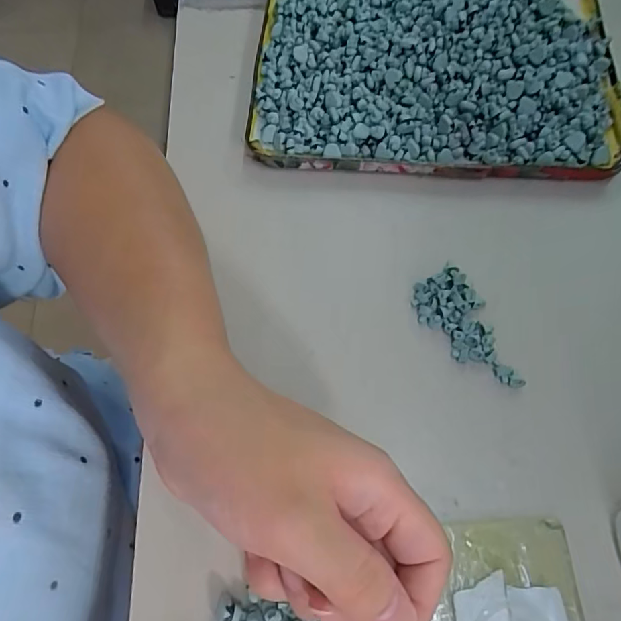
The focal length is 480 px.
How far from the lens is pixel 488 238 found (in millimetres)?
304

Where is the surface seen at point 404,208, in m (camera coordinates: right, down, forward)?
(0.061, -0.066, 0.314)

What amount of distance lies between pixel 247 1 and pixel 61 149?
0.23m

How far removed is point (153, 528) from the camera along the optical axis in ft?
0.74

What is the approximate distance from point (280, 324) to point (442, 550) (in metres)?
0.14

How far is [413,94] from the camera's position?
33.6 centimetres

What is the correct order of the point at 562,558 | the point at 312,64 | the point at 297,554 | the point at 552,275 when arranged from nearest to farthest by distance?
the point at 297,554
the point at 562,558
the point at 552,275
the point at 312,64

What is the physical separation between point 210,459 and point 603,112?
1.108ft

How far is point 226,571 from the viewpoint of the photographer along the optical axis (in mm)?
224

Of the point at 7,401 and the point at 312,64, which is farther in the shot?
the point at 312,64

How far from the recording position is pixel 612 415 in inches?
9.94

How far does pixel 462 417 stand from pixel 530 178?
16.3cm

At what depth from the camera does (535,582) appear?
21.3 centimetres

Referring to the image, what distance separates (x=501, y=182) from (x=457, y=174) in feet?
0.09

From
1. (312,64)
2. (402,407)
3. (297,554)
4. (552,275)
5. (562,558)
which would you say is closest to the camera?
(297,554)

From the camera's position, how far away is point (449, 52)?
1.136 ft

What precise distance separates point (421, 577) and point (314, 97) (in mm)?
290

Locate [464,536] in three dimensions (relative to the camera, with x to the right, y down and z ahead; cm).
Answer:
(7.2, 10.6, 22.3)

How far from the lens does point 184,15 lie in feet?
1.37

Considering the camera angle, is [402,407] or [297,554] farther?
[402,407]

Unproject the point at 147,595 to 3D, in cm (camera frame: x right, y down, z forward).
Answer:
(-7.5, 13.2, 22.0)

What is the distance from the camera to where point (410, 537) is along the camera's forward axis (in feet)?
0.54

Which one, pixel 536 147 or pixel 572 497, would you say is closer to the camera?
pixel 572 497
